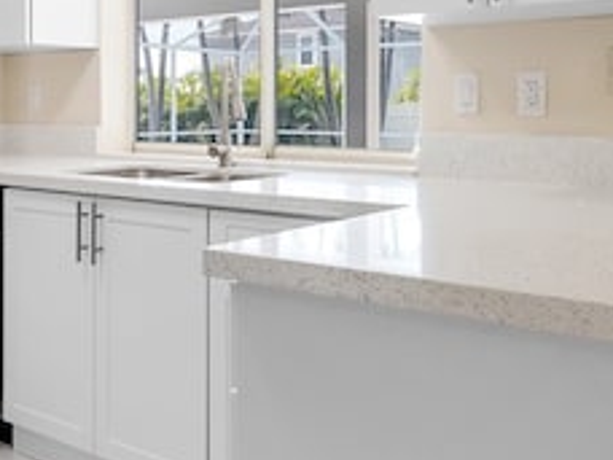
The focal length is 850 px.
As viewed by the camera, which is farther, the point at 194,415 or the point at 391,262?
the point at 194,415

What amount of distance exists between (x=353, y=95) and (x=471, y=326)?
223 centimetres

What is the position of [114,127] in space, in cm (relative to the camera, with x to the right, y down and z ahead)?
(-86, -47, 378)

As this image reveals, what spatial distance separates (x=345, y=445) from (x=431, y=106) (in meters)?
1.56

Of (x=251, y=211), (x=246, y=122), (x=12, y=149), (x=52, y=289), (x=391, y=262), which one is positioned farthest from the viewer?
(x=12, y=149)

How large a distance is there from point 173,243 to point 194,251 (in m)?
0.09

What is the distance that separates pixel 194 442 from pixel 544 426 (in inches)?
62.1

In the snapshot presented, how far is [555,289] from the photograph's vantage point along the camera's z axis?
0.98 m

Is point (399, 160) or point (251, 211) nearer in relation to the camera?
point (251, 211)

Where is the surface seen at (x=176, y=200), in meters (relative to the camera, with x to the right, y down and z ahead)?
(-0.37, -0.09, 2.40)

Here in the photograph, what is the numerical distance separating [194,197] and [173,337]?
41cm

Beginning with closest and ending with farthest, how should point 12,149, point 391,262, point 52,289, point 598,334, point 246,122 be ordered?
point 598,334
point 391,262
point 52,289
point 246,122
point 12,149

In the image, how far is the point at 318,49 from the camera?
130 inches

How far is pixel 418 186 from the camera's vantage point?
2260mm

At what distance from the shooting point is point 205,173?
10.7ft

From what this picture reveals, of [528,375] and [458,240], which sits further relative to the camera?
[458,240]

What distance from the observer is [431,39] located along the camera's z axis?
251 centimetres

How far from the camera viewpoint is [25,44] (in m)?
3.47

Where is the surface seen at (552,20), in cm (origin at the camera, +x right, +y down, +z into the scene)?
(68, -59, 229)

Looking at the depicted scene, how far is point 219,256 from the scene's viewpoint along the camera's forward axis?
122cm

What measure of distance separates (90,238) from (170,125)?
1.23 metres

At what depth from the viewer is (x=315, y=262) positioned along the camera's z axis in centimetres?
114

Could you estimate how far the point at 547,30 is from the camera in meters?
2.31
